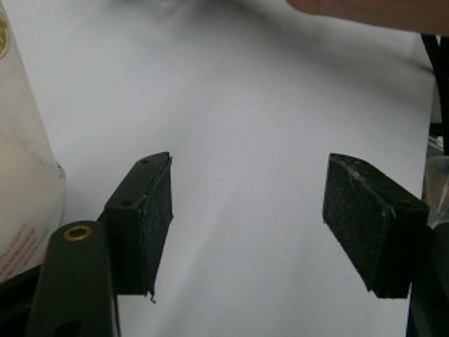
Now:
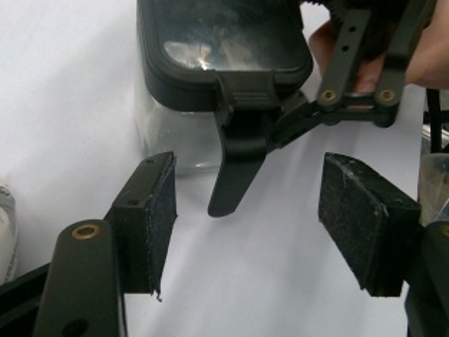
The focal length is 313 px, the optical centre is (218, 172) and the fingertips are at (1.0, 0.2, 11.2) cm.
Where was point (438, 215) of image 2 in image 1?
[441, 216]
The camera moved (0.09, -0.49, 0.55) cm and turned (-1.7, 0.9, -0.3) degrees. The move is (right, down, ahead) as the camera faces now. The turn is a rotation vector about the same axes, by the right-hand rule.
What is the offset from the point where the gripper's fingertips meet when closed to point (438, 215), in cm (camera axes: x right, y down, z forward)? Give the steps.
Same point in image 1: (441, 216)
Lens distortion: small
Corrected for the turn = (441, 216) rotated by (1.7, -0.9, 0.3) degrees = (433, 207)
Disparity in y = 207 - 215 = -8 px, too small to triangulate
Depth ≈ 25.7 cm
Right of the camera ≈ 18.3 cm
Down from the camera ≈ 3.6 cm
Offset = (right, down, depth) - fingertips = (18.3, 3.6, 25.7) - (1.0, 0.2, 11.2) = (17.3, 3.4, 14.5) cm
Is that point where the fingertips would close? no
